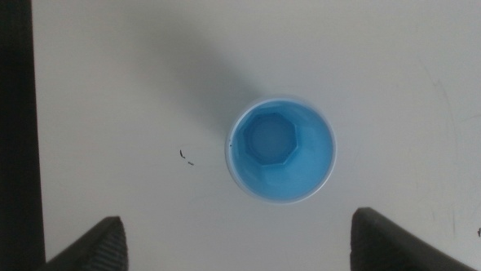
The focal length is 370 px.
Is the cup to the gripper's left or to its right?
Right.
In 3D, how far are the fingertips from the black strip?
27.7 cm.
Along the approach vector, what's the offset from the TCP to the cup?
19.1 cm.
